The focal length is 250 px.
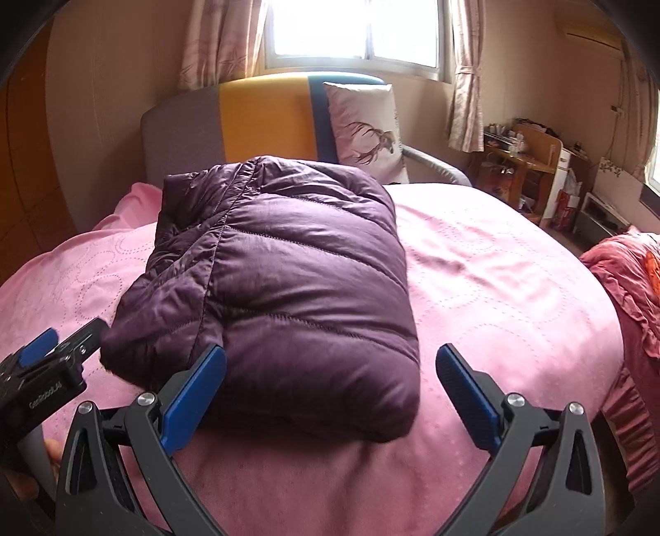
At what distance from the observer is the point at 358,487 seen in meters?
0.123

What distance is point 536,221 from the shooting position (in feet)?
4.608

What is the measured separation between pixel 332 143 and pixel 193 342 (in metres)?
1.030

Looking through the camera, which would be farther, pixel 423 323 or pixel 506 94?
pixel 506 94

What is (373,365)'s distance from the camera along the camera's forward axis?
0.356 ft

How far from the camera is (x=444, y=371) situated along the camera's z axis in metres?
0.101

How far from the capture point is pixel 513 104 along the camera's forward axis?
1.277 m

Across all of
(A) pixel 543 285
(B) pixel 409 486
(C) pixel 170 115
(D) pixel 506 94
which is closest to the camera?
(B) pixel 409 486

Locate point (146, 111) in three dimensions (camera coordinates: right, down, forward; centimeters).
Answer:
(-95.3, -86.0, 82.3)

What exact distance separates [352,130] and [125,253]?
0.881 meters

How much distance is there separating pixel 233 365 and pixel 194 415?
0.116 ft

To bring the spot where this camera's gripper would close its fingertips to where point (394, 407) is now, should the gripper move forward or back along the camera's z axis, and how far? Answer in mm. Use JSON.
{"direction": "back", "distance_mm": 25}

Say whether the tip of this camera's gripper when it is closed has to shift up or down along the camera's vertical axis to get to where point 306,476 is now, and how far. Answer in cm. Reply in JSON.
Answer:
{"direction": "down", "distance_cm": 9.6}

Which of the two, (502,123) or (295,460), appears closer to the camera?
(295,460)

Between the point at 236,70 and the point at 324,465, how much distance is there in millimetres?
1341

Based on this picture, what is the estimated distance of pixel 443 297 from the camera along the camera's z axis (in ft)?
0.845

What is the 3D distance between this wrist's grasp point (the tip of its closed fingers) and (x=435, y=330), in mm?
139

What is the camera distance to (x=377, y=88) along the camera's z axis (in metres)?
0.847

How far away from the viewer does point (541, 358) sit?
0.184 meters

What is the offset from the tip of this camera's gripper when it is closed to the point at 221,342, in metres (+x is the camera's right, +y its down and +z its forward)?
(-0.054, -0.005, -0.018)

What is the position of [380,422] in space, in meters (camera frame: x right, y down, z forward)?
(0.024, 0.070, 0.106)

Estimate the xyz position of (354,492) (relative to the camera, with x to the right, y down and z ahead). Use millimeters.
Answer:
(16, 141, 120)

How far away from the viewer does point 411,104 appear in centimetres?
121.0

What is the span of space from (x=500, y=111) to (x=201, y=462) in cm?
231.1

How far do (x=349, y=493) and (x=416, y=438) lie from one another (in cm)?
6.2

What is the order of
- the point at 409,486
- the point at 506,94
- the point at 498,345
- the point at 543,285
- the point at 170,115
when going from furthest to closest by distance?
the point at 506,94, the point at 170,115, the point at 543,285, the point at 498,345, the point at 409,486
